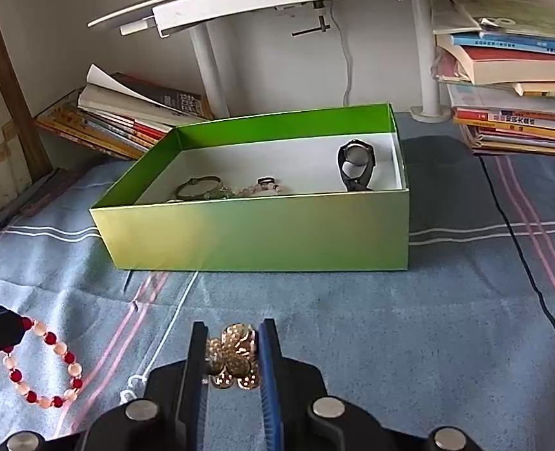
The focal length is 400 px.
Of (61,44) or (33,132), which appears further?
(61,44)

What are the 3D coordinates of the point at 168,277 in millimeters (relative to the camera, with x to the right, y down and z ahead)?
(-99, 48, 352)

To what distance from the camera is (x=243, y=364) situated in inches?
5.05

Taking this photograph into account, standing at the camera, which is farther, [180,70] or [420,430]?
[180,70]

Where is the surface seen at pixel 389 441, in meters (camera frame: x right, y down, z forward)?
(0.024, 0.043, 0.070)

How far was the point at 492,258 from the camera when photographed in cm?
29.6

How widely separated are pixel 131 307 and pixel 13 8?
0.592m

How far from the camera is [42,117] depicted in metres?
0.589

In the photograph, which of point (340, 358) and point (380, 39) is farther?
point (380, 39)

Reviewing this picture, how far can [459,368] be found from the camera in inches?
8.74

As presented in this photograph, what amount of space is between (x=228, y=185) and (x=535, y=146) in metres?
0.384

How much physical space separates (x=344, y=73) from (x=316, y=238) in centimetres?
43.3

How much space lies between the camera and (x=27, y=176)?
1.846 ft

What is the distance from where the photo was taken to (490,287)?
27.2cm

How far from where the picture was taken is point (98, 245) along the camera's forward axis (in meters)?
0.406

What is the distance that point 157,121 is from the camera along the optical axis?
1.854 feet

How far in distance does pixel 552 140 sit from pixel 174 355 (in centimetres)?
46.7

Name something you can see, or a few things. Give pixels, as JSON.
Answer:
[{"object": "gold coin-charm bracelet", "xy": [234, 356]}]
